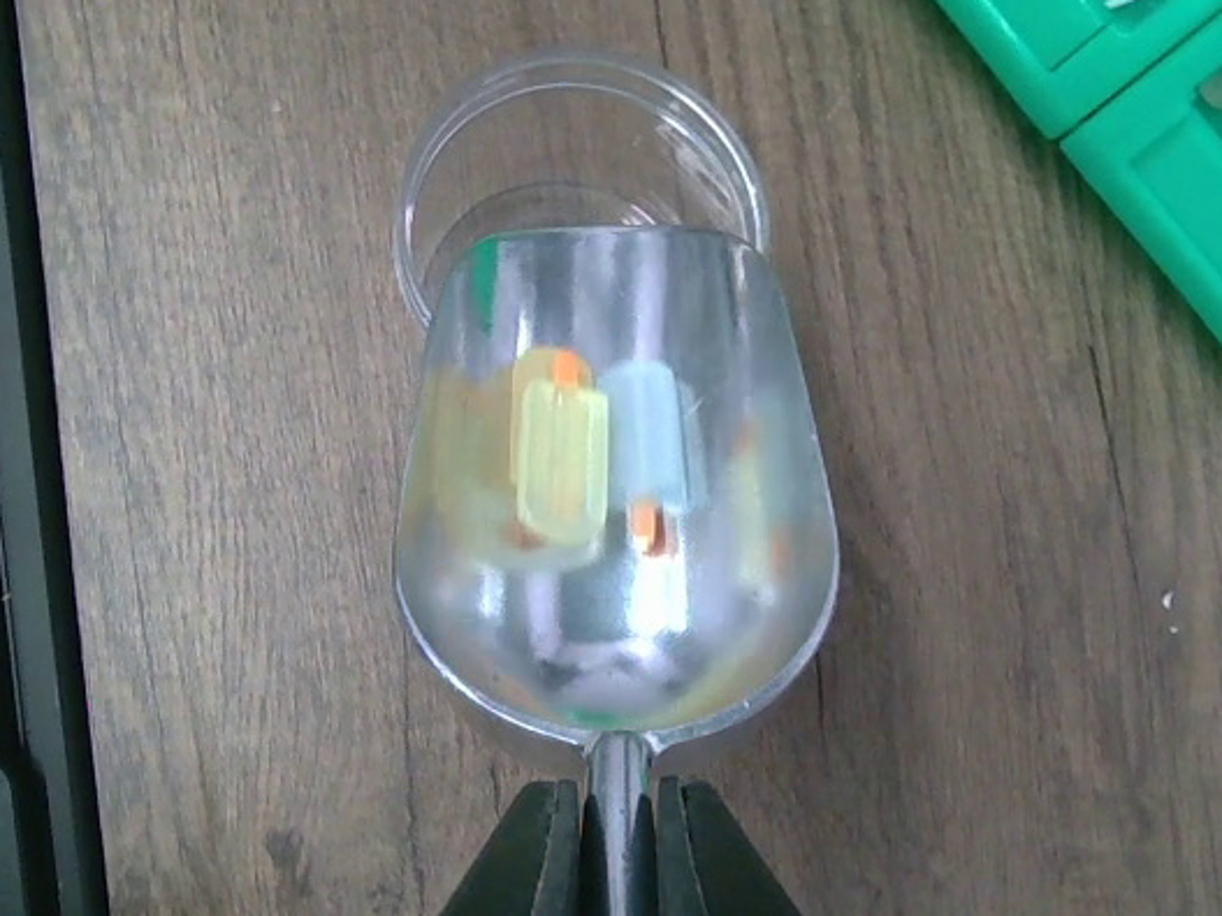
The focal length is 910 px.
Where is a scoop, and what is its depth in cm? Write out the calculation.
Position in the image: (617, 541)
Edge pixels: (420, 645), (817, 645)
Apparent size = 817 - 420 = 397 px
Actual size: about 5.0 cm
Distance from the camera = focal length * actual size / apparent size = 910 * 5.0 / 397 = 11.5 cm
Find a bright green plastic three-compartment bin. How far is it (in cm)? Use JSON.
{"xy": [1186, 73], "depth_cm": 23.1}
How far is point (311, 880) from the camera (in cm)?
23.4
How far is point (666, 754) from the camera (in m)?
0.10
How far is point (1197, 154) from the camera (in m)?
0.24
